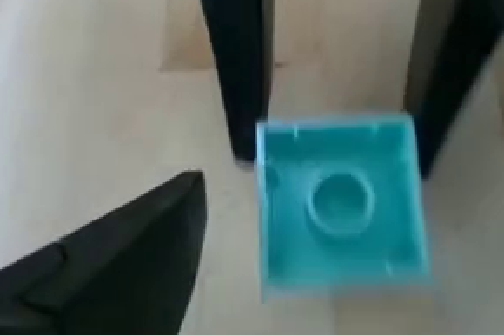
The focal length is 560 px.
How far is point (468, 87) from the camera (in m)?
0.111
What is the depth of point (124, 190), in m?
0.140
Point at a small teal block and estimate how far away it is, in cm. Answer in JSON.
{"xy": [344, 235], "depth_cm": 10.7}
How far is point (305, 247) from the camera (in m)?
0.107
